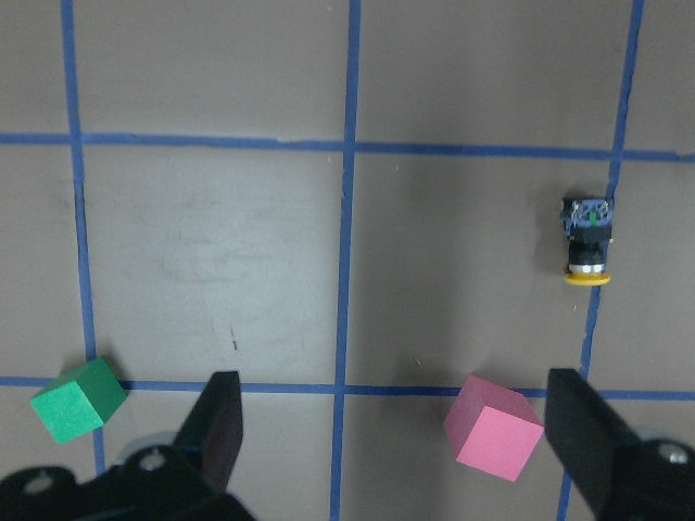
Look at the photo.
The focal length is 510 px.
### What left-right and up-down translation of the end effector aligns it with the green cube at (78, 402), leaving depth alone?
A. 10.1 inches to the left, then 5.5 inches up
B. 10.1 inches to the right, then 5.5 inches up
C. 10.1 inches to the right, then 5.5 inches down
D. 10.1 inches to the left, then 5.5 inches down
D

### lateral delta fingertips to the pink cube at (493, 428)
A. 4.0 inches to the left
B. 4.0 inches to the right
B

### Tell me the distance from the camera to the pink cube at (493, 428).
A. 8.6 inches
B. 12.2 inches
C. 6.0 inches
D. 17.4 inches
D

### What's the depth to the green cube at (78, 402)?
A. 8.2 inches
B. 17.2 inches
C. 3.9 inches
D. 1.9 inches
B

